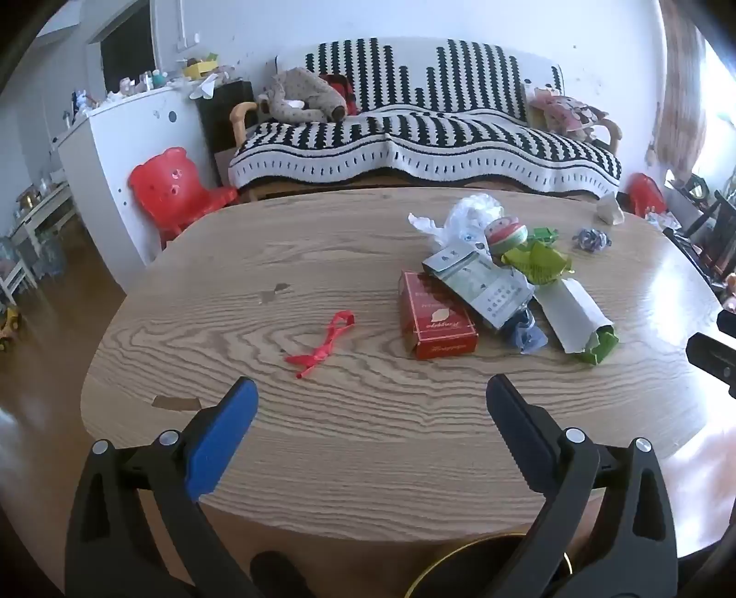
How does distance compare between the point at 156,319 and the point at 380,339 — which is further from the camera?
the point at 156,319

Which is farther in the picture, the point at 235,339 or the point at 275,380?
the point at 235,339

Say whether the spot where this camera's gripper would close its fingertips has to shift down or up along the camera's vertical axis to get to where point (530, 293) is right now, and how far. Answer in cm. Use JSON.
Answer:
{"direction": "up", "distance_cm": 3.9}

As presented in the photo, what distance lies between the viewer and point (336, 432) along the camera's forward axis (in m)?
0.20

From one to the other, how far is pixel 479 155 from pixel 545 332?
83.0 cm

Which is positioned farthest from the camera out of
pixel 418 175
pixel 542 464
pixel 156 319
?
pixel 418 175

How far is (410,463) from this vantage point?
0.18m

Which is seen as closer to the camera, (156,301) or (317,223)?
(156,301)

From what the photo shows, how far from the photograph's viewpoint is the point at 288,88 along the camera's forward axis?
1.01 meters

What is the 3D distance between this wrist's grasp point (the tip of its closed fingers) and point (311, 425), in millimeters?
114

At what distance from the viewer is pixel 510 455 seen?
0.17 m

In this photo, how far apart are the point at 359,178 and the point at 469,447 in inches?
36.75

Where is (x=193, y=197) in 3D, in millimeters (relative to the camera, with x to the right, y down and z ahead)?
(-754, -436, 994)

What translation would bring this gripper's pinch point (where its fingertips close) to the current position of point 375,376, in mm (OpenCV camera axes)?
(6, 33, 109)

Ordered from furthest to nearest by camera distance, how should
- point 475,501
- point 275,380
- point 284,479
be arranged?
point 275,380 > point 284,479 > point 475,501

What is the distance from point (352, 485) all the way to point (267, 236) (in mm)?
376

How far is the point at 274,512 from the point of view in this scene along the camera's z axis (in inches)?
6.10

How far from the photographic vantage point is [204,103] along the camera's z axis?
110.7 centimetres

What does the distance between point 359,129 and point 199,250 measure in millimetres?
746

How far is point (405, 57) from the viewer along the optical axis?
40.67 inches

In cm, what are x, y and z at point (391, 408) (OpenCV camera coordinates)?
(1.8, 9.0, 21.6)

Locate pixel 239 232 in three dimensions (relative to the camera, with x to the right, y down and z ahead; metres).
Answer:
(-0.224, -0.113, 0.445)

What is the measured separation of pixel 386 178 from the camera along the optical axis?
3.055ft

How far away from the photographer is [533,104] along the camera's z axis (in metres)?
1.00

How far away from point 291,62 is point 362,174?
0.91 metres

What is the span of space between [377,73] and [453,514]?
5.229 feet

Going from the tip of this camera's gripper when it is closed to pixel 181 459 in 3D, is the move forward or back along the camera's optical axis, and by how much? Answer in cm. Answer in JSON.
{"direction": "back", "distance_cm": 7.4}
